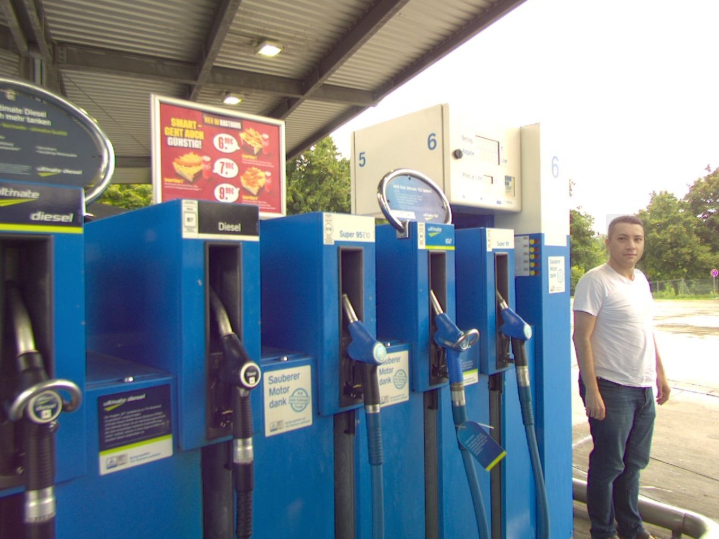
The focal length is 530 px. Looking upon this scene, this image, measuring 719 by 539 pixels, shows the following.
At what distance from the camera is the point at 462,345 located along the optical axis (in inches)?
461

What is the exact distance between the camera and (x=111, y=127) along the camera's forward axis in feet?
3.47

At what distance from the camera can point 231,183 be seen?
57.5 inches

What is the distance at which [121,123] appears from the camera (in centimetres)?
100

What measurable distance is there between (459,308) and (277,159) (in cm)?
2410

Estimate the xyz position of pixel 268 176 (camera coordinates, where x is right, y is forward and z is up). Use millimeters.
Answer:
(-297, 1685, 290)

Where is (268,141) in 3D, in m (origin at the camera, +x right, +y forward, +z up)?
(-0.27, 1.54, 0.36)

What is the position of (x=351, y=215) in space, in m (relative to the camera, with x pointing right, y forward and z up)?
(-0.03, 1.56, 0.15)

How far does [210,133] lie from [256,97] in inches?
10.1

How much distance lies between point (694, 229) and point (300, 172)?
58.1m

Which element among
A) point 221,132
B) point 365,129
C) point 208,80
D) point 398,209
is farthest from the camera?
point 365,129

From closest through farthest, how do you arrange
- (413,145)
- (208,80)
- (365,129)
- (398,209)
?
(208,80) → (398,209) → (413,145) → (365,129)

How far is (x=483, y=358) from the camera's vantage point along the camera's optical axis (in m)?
9.94

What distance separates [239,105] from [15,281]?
2.64 feet

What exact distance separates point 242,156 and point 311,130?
24 centimetres

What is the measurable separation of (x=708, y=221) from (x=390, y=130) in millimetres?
60021

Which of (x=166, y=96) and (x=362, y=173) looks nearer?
(x=166, y=96)

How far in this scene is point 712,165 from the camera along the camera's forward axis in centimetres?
5539

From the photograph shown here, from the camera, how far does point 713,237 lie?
174 feet

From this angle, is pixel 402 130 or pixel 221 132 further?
pixel 402 130

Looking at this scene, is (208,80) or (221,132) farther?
(208,80)

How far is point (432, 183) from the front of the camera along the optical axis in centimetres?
207

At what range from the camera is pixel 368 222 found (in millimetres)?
1783
